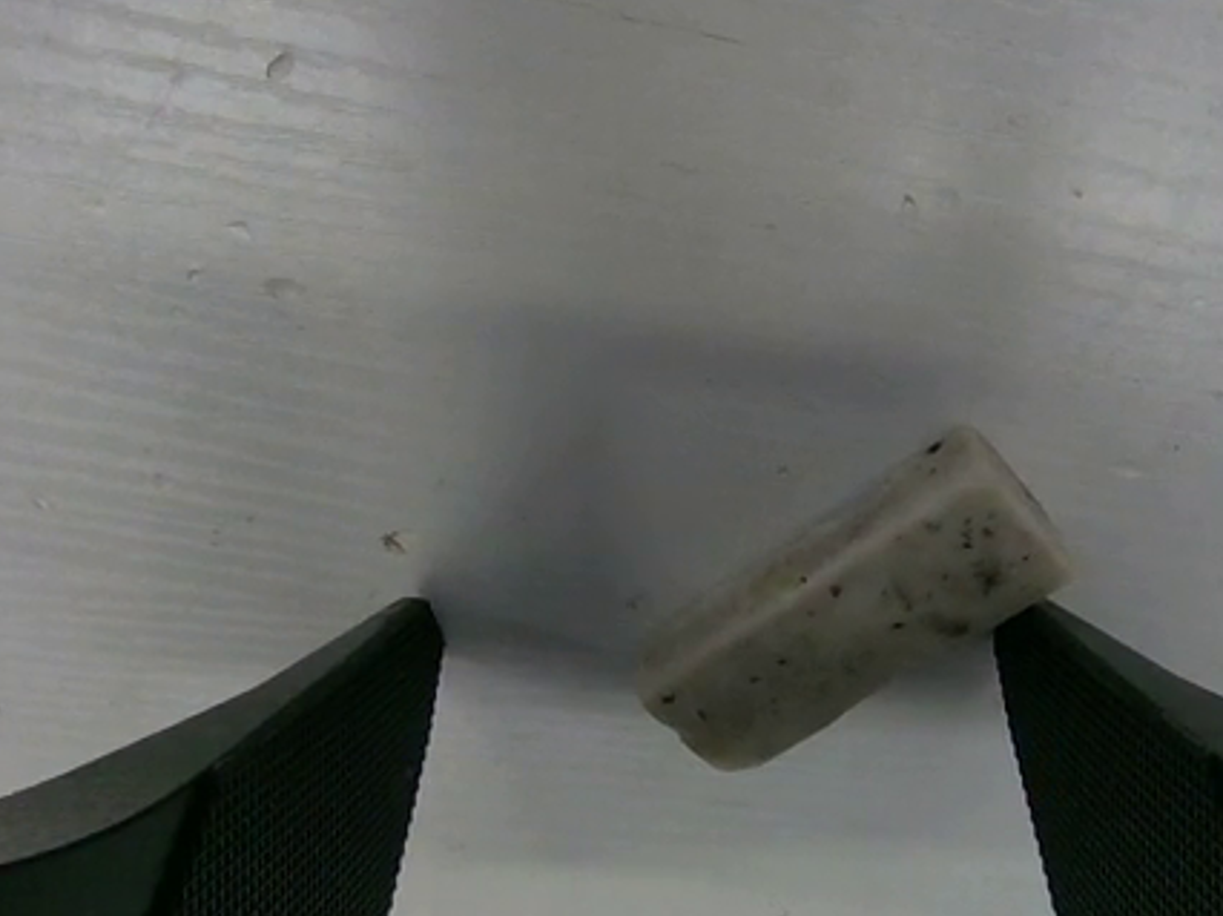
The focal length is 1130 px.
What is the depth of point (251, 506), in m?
0.141
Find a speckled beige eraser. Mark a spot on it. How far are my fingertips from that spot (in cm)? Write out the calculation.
Where the fingertips would meet: at (718, 593), depth: about 14.9 cm
Speckled beige eraser: at (856, 595), depth: about 13.7 cm
Forward = object depth - fingertip depth = 13.7 - 14.9 = -1.2 cm
Right of the fingertips: about 1.7 cm
Down from the fingertips: about -0.1 cm
Total distance = sqrt(forward^2 + right^2 + down^2) = sqrt((-1.2)^2 + 1.7^2 + (-0.1)^2) = 2.1 cm
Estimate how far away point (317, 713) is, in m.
0.104
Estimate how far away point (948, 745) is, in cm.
16.2
